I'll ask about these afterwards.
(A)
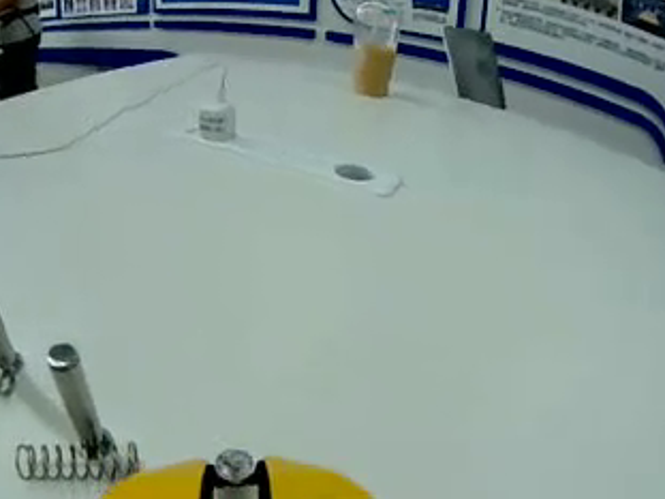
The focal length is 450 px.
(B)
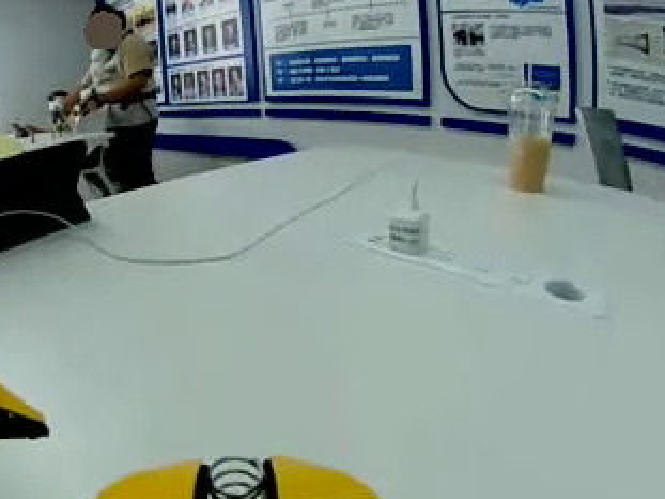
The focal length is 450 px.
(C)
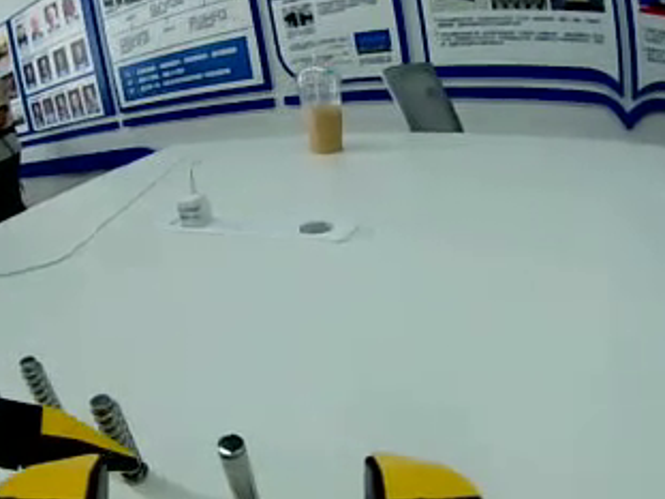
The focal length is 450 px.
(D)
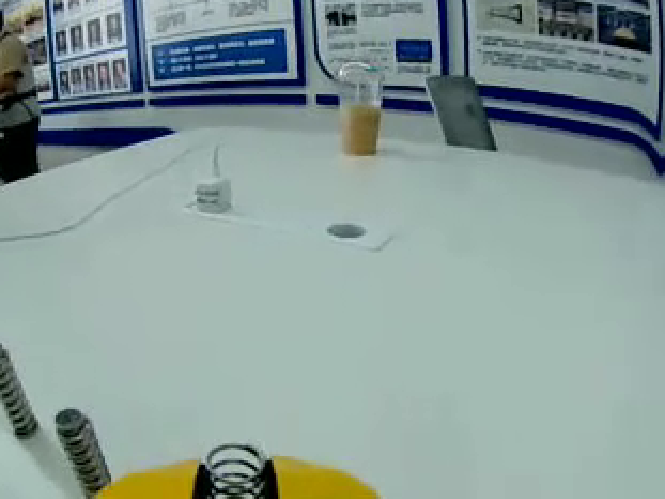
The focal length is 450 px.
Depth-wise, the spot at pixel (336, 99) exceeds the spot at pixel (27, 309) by 76.9 inches.
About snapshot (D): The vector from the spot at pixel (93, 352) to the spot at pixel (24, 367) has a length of 2.0 inches.
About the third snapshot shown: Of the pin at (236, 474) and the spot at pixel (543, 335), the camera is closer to the pin at (236, 474).
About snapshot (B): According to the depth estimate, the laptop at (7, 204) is 18.4 inches from the camera.
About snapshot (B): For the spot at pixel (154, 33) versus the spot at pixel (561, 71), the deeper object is the spot at pixel (154, 33).
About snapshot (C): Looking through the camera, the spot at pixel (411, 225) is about 20.2 inches away.
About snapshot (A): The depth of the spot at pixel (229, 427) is 7.3 inches.
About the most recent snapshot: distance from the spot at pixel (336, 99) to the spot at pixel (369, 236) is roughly 76.7 inches
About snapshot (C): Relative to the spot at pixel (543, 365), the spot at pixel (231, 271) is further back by 6.8 inches.
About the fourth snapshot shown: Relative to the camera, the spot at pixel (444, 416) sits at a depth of 9.1 inches.
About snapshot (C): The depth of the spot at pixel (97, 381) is 11.4 inches.
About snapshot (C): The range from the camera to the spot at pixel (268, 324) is 13.9 inches.
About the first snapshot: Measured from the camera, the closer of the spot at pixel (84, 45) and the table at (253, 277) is the table at (253, 277).
